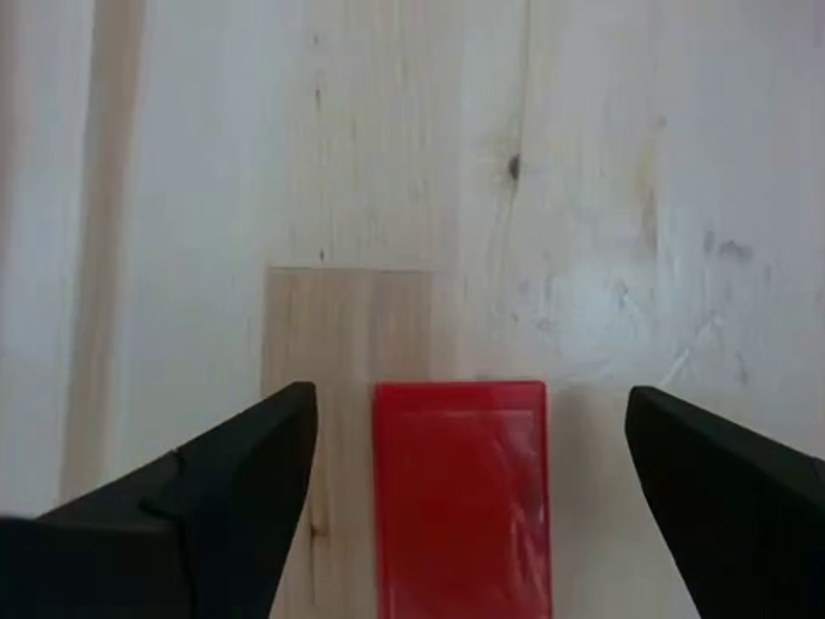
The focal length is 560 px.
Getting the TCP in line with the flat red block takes 0.3 centimeters left and 1.6 centimeters down.
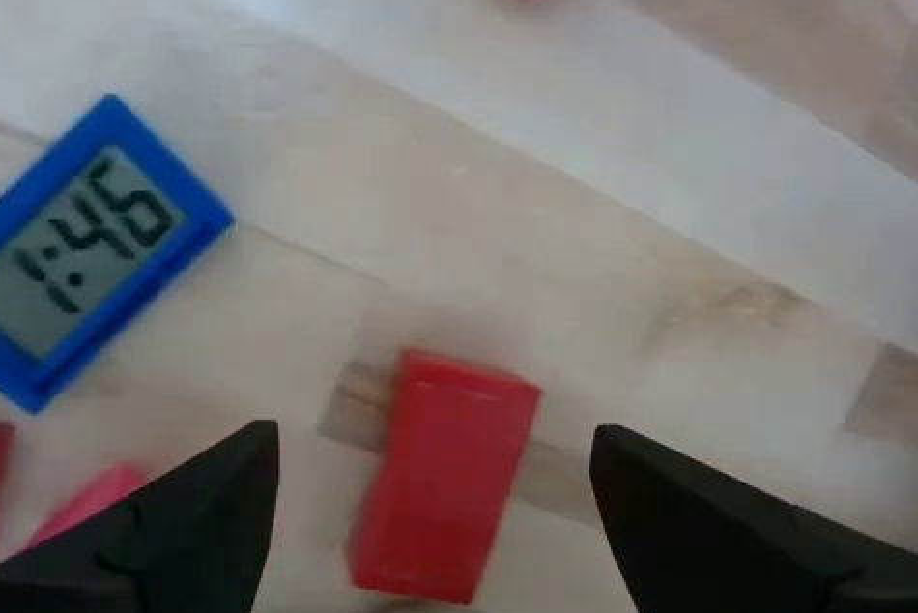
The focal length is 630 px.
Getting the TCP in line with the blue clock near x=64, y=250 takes 7.6 centimeters left and 2.8 centimeters up.
